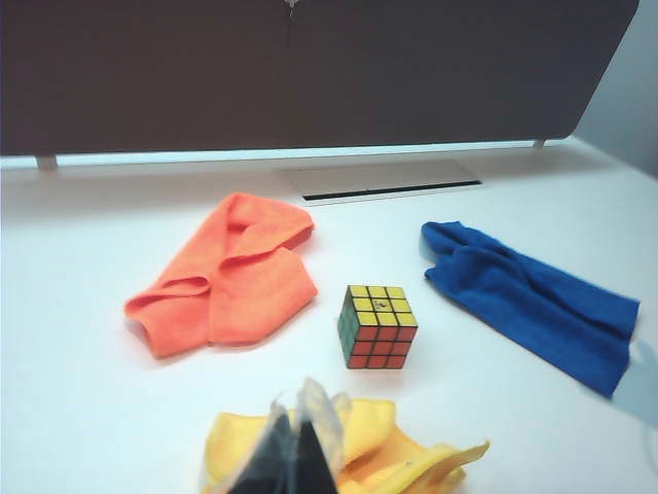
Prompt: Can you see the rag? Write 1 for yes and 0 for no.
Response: 1

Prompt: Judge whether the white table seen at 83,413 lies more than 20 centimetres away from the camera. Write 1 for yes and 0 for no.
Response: 1

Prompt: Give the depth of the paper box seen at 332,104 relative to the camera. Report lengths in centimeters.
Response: Not in this picture.

